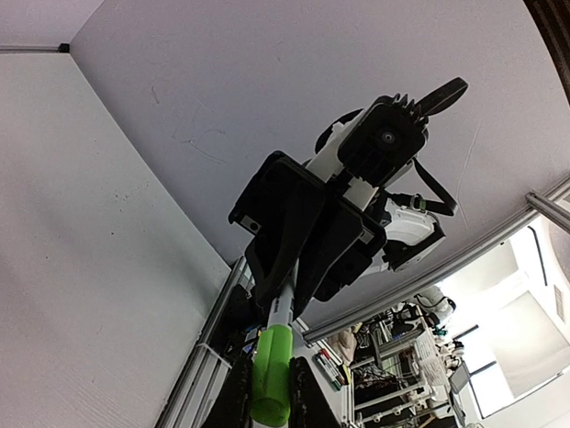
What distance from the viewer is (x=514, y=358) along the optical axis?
332.8 centimetres

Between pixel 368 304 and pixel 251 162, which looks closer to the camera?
pixel 251 162

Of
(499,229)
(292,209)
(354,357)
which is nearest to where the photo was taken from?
(292,209)

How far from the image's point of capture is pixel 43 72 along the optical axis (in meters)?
0.487

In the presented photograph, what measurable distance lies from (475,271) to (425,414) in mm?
2187

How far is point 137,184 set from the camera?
2.010 ft

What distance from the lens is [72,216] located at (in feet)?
1.394

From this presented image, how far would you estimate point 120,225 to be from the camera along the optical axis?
0.514m

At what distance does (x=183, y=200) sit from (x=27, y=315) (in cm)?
48.5

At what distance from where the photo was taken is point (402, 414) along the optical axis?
219.6 centimetres

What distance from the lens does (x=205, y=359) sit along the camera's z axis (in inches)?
19.73

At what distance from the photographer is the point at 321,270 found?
156 mm

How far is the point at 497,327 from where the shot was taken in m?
3.672

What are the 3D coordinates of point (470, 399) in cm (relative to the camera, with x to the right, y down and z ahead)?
(273.7, 270.9, 348.3)

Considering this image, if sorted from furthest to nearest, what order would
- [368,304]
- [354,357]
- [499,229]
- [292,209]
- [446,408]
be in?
1. [446,408]
2. [354,357]
3. [368,304]
4. [499,229]
5. [292,209]

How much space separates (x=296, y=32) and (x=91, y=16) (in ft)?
1.778

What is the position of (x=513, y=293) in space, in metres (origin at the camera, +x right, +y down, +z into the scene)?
(3.316, 1.157, 3.606)

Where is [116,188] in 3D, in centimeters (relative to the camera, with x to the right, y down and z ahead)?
(-33.0, -4.9, 54.9)

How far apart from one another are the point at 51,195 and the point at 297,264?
45.3cm

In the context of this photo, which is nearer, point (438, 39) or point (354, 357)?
point (438, 39)

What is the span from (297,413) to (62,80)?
0.769 m

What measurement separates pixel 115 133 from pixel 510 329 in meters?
5.043
